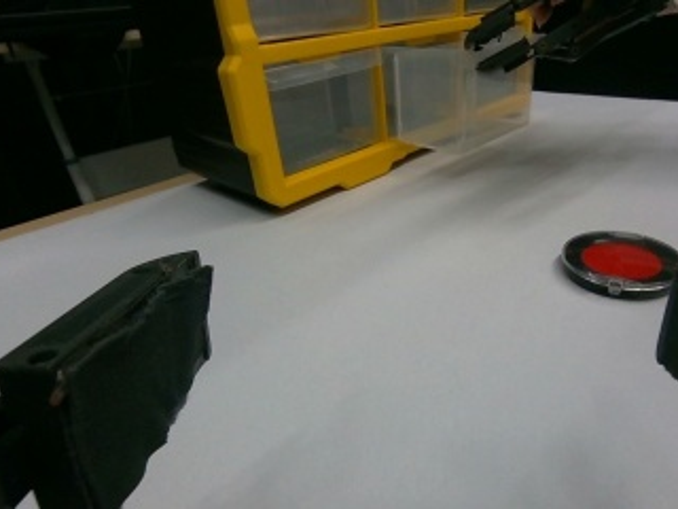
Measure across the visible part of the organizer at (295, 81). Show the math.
True span ≈ 31.1 cm
Opposite edges: (168, 103), (528, 103)
Apparent span = 528 − 168 = 360 px
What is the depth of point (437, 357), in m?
0.203
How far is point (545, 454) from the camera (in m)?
0.156
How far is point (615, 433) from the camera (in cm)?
16.2
